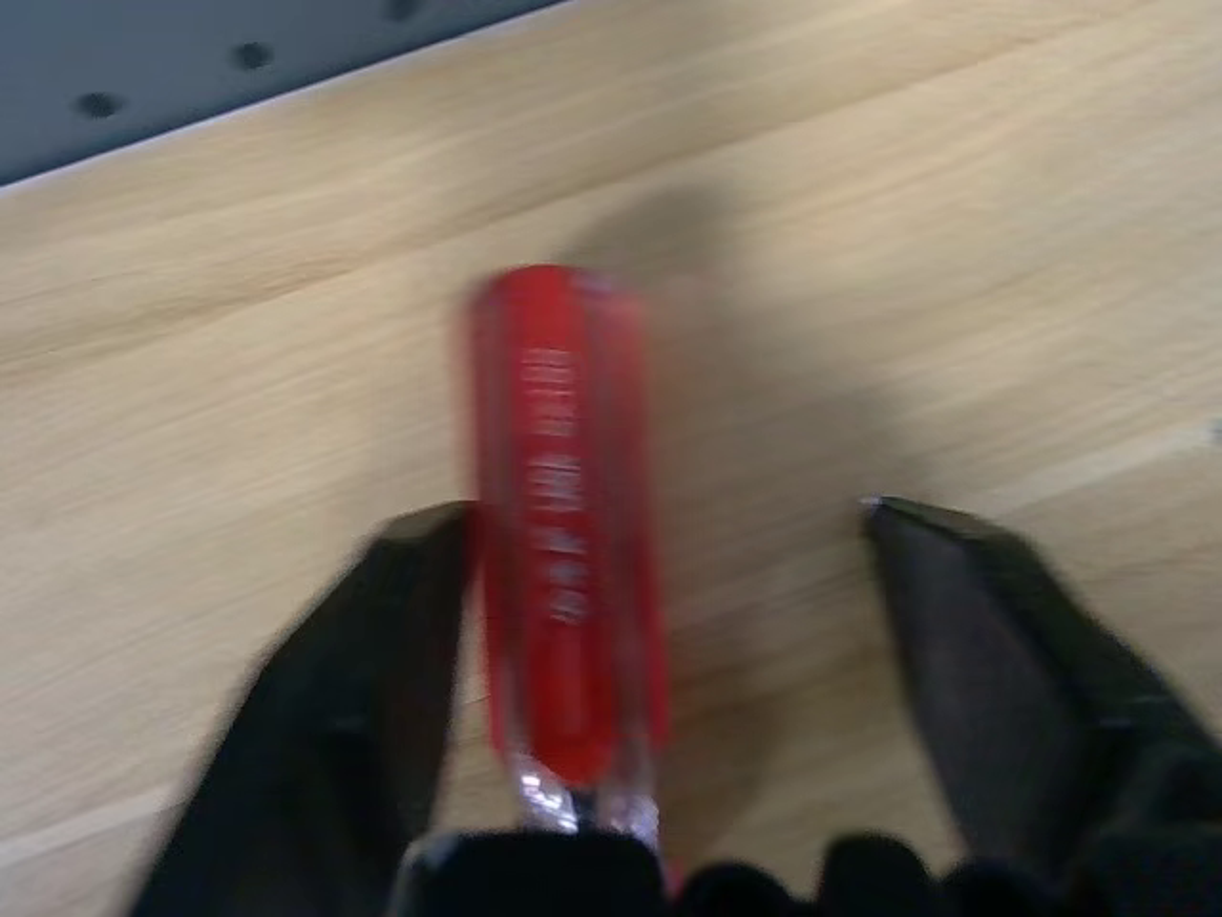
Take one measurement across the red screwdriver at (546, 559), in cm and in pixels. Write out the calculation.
Real size ≈ 2.2 cm
Edge pixels: (482, 564), (654, 553)
Apparent size = sqrt((654 - 482)^2 + (564 - 553)^2) = 172 px
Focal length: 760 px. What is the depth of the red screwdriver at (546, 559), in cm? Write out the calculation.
Distance = focal length * real size / apparent size = 760 * 2.2 / 172 = 9.7 cm
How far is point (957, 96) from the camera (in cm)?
11.7
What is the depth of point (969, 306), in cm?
11.2
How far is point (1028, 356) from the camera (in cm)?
11.1
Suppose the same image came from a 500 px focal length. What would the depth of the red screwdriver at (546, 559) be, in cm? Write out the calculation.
Distance = focal length * real size / apparent size = 500 * 2.2 / 172 = 6.4 cm
